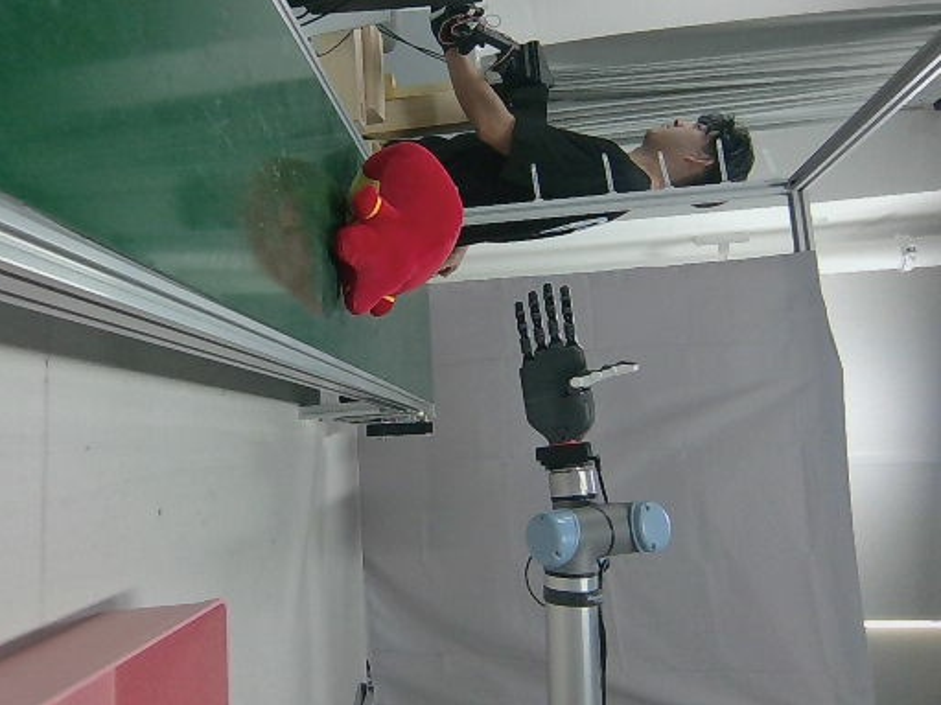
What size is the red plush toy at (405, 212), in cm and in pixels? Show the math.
Real span ≈ 16.8 cm
Opposite edges: (370, 311), (427, 152)
Apparent span = √((427 - 370)² + (311 - 152)²) = 169 px
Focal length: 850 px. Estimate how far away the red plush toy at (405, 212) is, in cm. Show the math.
Distance = focal length × real span / apparent span = 850 × 16.8 / 169 = 84.5 cm
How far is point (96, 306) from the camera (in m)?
0.36
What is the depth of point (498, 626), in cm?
167.7
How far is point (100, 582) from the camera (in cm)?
71.5
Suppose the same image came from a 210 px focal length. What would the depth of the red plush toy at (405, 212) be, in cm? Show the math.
Distance = focal length × real span / apparent span = 210 × 16.8 / 169 = 20.9 cm
